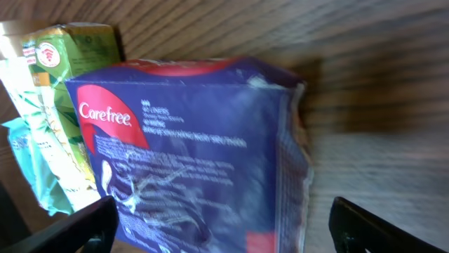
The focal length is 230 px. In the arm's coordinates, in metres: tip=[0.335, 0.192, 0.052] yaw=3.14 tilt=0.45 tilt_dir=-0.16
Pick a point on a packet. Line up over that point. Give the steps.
Packet: pixel (193, 138)
Going straight down, the gripper lands at: (222, 208)
Gap right in the image ≈ -0.013 m
Gap up in the image ≈ 0.029 m
Image right, in the arm's axes = (cos(yaw), sin(yaw)) = (cos(3.14), sin(3.14)) = (-1.000, 0.002)
Image up, in the arm's axes = (-sin(yaw), cos(yaw)) = (-0.002, -1.000)
Move = gap right * image right + gap up * image up = -0.013 * (-1.000, 0.002) + 0.029 * (-0.002, -1.000) = (0.013, -0.029) m
New position = tip + move = (0.335, 0.192) + (0.013, -0.029) = (0.348, 0.163) m
Length of the move = sqrt(0.013^2 + (-0.029)^2) = 0.032 m
Already lined up (within 0.02 m)? 0.032 >= 0.02, so no
